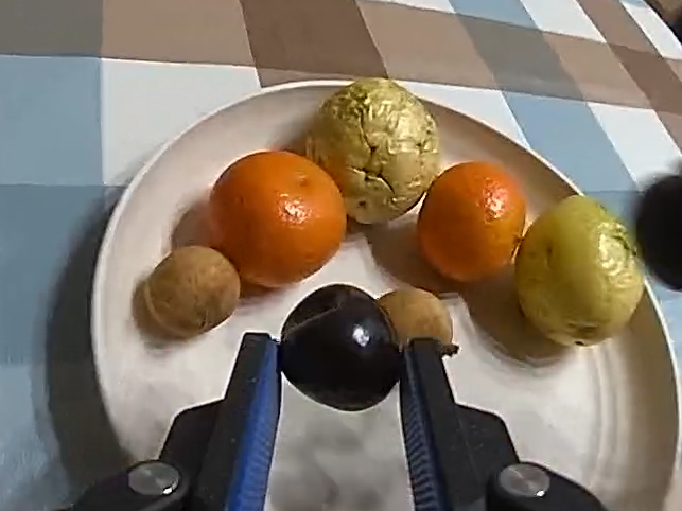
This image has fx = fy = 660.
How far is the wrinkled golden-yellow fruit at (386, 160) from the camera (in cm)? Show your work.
Actual size ≈ 4.5 cm
Edge pixels: (334, 93), (418, 202)
Size in pixels = √((418 - 334)² + (202 - 93)²) = 138 px
Distance from the camera = focal length × actual size / size in pixels = 660 × 4.5 / 138 = 21.5 cm
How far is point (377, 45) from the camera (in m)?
0.313
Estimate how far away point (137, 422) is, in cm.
14.6
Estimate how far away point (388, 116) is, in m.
0.207
